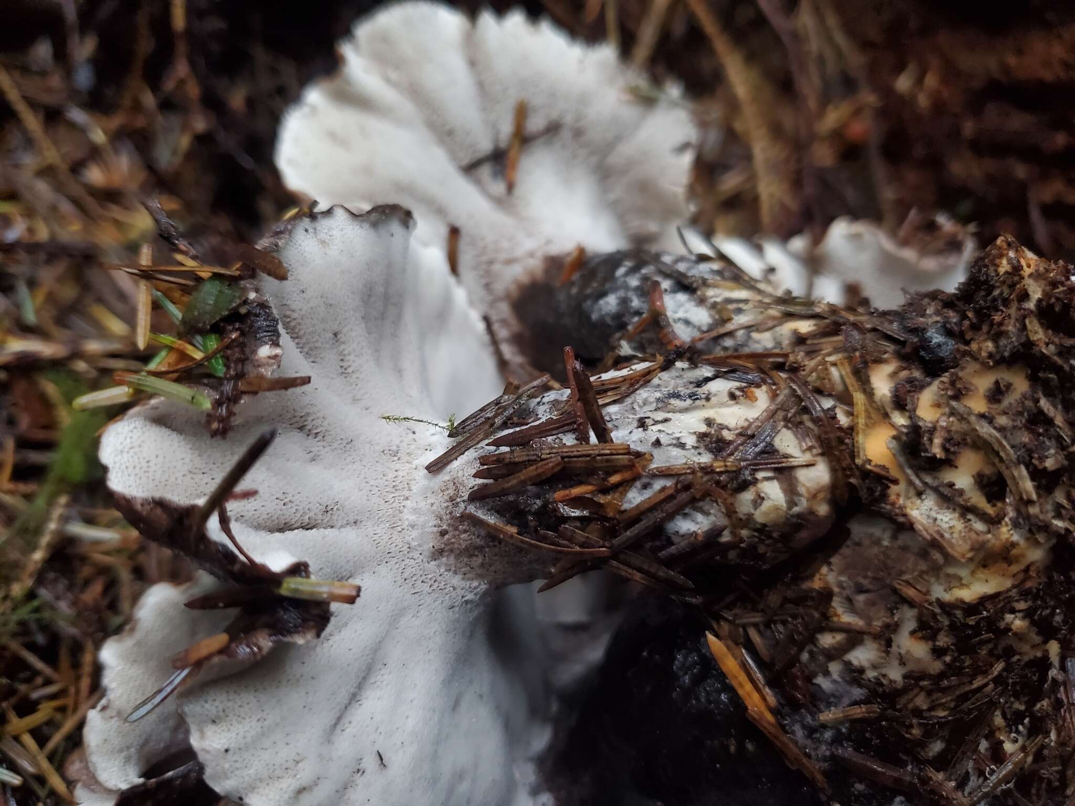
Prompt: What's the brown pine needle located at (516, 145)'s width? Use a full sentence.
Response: Side to side, the width of the brown pine needle located at (516, 145) is about 2 mm.

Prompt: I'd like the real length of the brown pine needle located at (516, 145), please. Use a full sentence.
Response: Along its longest axis, the brown pine needle located at (516, 145) measures 16 mm.

